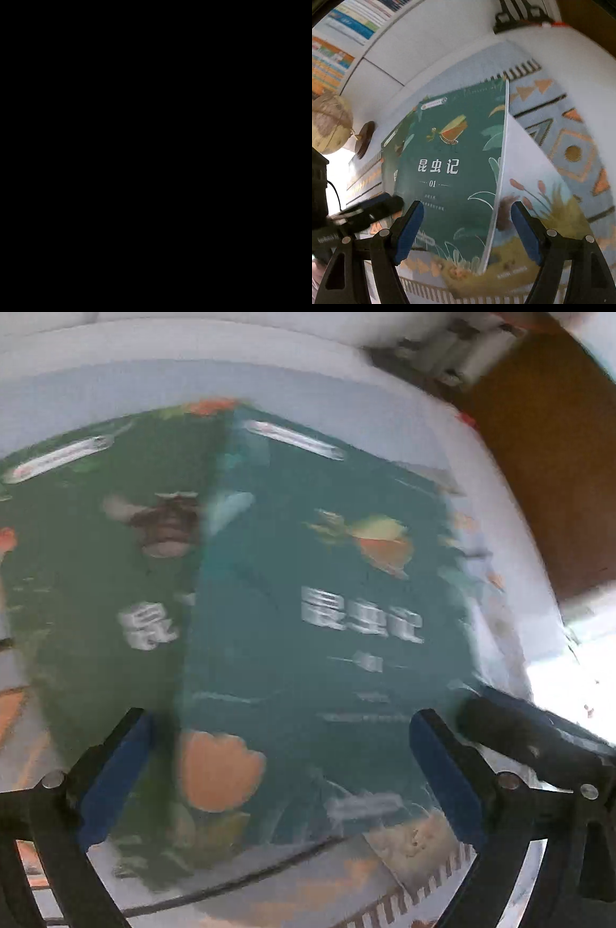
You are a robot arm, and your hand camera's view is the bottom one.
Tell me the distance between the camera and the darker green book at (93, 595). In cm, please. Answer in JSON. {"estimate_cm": 11.3}
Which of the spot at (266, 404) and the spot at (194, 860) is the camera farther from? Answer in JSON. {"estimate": "spot at (266, 404)"}
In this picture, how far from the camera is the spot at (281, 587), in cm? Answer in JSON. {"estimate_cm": 14.4}
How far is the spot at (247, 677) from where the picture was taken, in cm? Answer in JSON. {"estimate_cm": 12.6}
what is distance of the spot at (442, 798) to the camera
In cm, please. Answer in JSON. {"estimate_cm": 8.0}
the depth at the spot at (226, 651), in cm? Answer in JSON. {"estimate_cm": 12.6}
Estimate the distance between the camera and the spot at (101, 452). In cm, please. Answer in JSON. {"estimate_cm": 12.7}
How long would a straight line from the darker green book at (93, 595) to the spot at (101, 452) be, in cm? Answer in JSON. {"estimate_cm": 8.0}
